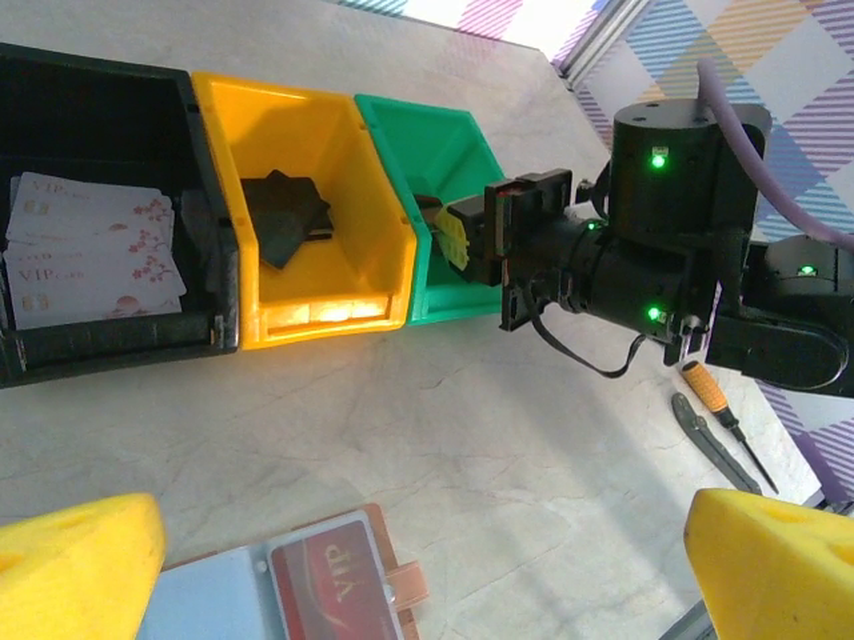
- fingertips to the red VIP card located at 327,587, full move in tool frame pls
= left: 5.1 cm, down: 18.3 cm, forward: 12.5 cm
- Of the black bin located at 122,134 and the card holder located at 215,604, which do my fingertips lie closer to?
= card holder
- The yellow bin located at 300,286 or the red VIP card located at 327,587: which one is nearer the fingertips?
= red VIP card
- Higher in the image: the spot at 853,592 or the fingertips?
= the fingertips
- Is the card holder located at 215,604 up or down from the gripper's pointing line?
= down
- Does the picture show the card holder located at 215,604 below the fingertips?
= yes
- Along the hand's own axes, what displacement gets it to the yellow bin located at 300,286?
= left: 8.7 cm, down: 7.4 cm, forward: 29.2 cm
